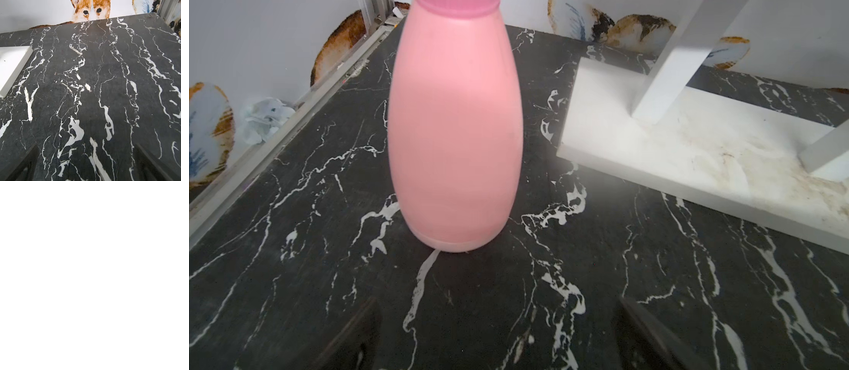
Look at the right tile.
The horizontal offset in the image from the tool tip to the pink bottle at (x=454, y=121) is 1.6 cm left.
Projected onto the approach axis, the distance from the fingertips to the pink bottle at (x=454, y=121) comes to 3.0 cm.
